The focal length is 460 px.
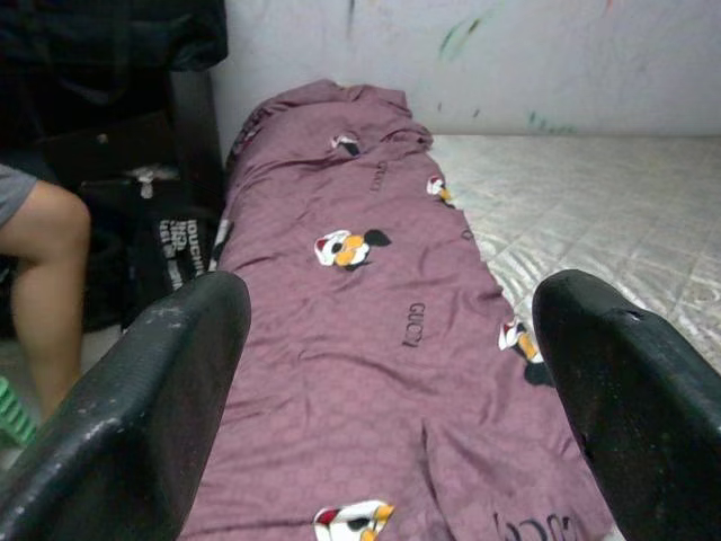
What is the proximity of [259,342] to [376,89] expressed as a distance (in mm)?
922

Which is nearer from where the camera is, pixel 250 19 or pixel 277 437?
pixel 277 437

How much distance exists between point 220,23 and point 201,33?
66mm

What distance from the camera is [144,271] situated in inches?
42.74

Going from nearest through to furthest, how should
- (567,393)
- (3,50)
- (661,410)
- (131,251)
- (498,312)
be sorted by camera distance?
(661,410)
(567,393)
(498,312)
(3,50)
(131,251)

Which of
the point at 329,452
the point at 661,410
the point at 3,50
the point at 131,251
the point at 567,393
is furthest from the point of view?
the point at 131,251

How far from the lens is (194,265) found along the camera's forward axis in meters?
1.098

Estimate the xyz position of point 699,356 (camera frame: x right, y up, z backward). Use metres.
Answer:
(0.047, -0.012, -0.063)

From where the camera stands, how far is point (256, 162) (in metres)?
1.042

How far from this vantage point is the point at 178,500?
0.226ft

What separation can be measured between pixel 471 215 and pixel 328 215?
0.996 ft

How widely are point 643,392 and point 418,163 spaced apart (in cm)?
107.3

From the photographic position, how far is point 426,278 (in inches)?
28.66

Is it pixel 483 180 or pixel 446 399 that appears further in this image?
pixel 483 180

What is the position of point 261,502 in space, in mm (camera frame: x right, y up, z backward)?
(-96, -216, -424)

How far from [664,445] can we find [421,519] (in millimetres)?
360

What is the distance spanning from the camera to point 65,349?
85.2cm

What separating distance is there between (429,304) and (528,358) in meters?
0.159

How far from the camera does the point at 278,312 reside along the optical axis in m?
0.657

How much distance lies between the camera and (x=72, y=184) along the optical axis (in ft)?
3.304

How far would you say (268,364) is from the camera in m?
0.573

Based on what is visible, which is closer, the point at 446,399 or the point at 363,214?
the point at 446,399

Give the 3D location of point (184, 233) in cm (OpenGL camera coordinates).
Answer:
(-42.5, 8.7, -107.5)
